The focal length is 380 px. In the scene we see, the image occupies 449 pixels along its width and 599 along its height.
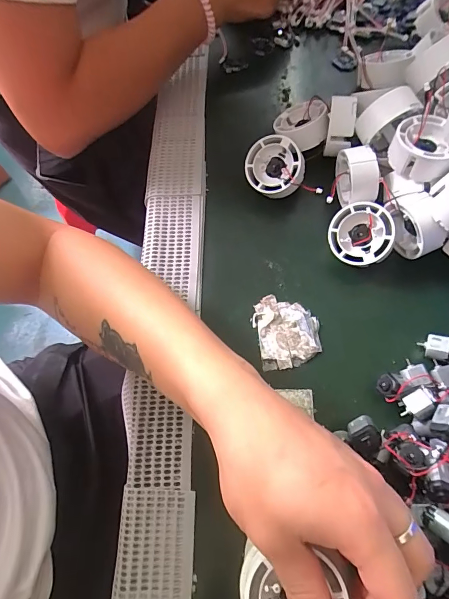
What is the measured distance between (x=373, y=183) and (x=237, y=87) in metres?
0.230

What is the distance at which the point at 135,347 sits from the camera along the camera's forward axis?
0.260m

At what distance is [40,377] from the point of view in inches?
17.14

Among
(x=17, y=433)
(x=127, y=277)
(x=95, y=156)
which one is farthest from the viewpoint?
(x=95, y=156)

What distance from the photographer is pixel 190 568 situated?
11.15 inches

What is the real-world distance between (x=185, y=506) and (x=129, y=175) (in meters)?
0.467

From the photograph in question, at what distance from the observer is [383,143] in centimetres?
36.3

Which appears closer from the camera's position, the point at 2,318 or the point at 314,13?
the point at 314,13

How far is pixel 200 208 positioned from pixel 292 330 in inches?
6.30

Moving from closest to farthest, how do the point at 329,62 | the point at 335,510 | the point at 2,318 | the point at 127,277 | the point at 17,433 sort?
the point at 335,510 < the point at 127,277 < the point at 17,433 < the point at 329,62 < the point at 2,318

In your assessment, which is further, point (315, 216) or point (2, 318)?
point (2, 318)

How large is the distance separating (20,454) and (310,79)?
0.500 m

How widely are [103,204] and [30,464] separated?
43.8 centimetres

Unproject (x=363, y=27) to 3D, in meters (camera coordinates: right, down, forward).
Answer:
(0.164, -0.322, 0.447)

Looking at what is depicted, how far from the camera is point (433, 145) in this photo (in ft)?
1.038

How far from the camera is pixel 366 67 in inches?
15.71

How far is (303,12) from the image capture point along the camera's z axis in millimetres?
454

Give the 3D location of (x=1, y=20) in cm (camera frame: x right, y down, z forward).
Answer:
(-17.6, -22.0, 29.8)

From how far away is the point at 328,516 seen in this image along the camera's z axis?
176 mm

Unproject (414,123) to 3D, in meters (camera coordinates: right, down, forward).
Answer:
(0.161, -0.149, 0.319)

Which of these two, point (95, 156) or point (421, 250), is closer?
point (421, 250)

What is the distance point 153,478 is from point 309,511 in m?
0.167

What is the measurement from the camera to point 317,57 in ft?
1.524
